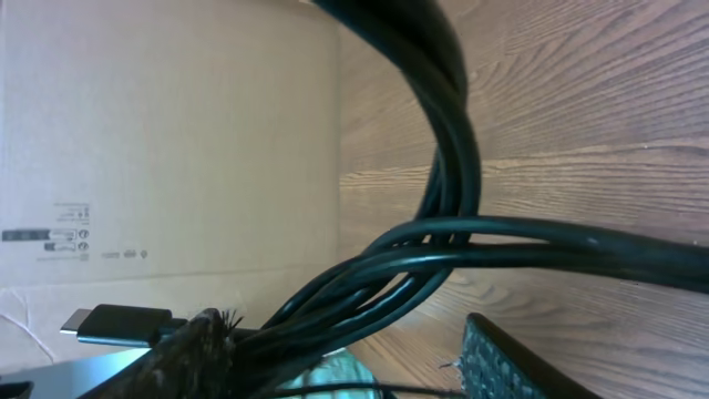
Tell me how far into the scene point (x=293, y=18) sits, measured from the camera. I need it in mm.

About 874 millimetres from the camera.

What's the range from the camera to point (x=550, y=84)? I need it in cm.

Close to 38.8 centimetres.

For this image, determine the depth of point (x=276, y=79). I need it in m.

Looks like 0.857 metres.

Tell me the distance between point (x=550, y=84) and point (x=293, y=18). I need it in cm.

68.0 centimetres

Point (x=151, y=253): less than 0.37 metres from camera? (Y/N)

N

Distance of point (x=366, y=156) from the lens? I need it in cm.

Roughly 77.8 centimetres from the viewpoint.

